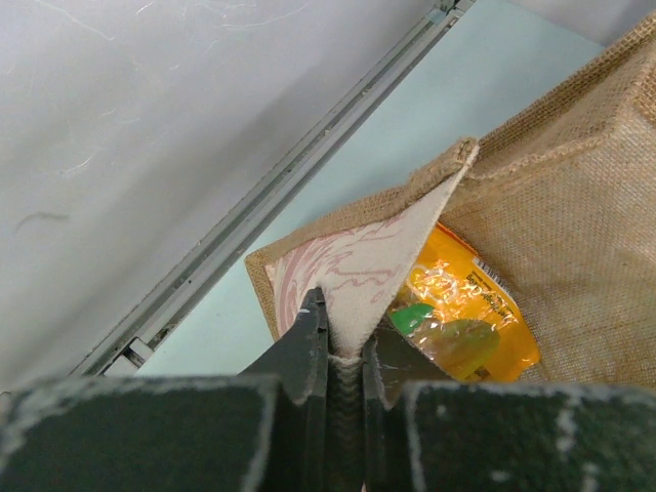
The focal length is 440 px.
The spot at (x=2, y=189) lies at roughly 0.27m from the camera.
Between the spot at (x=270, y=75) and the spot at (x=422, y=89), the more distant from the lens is the spot at (x=422, y=89).
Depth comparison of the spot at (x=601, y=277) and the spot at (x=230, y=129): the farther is the spot at (x=230, y=129).
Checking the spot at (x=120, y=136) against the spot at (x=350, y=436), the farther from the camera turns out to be the spot at (x=120, y=136).
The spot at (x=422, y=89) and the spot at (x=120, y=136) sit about 0.35m from each other.
